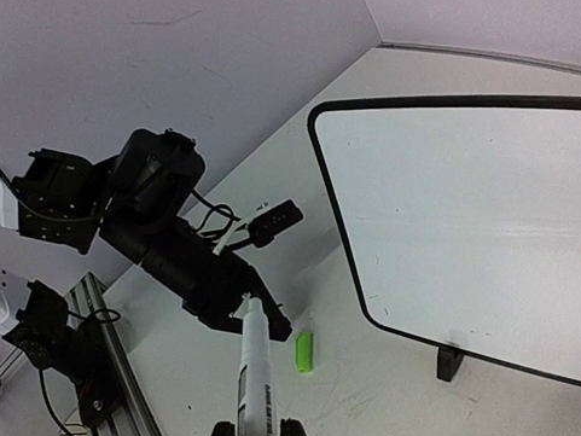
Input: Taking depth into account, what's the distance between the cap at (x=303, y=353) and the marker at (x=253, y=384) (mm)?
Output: About 304 mm.
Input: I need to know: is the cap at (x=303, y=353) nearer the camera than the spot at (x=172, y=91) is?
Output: Yes
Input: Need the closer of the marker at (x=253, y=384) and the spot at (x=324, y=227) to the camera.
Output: The marker at (x=253, y=384) is nearer.
